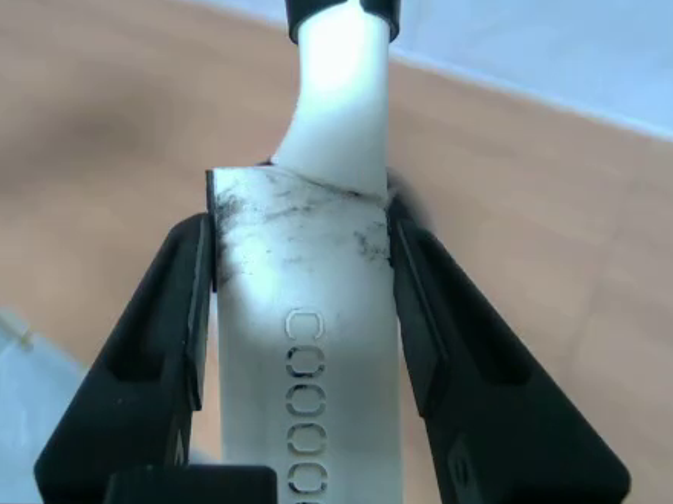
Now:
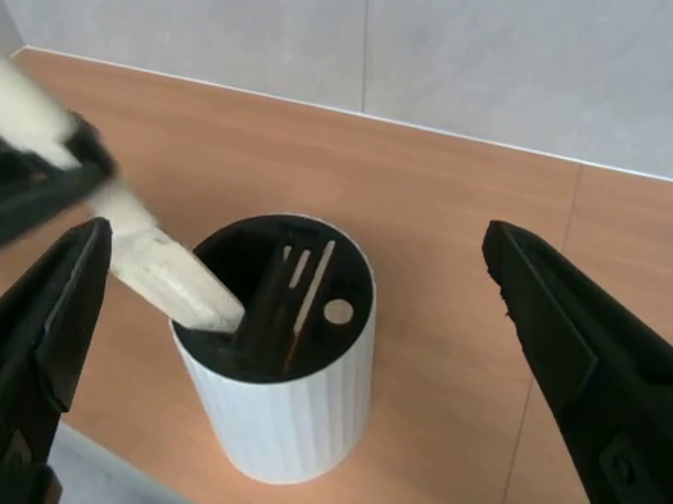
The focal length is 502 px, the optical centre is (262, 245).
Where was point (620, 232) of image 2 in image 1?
out of view
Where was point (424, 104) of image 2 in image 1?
[474, 46]
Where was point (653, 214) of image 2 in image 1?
out of view
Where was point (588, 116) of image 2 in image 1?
[661, 72]
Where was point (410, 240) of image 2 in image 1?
[444, 195]
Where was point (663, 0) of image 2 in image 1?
out of view
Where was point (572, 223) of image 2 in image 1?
[624, 191]
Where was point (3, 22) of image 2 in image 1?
out of view
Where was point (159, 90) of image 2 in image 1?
[181, 11]
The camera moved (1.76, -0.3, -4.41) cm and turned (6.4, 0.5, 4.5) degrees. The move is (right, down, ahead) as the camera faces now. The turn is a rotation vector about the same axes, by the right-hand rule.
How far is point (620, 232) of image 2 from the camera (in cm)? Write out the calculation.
Match in image 1: out of view, so can't triangulate
Depth by eye ≈ 60.0 cm
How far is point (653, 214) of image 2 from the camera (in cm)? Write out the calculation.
Match in image 1: out of view, so can't triangulate
Depth by eye ≈ 60.8 cm
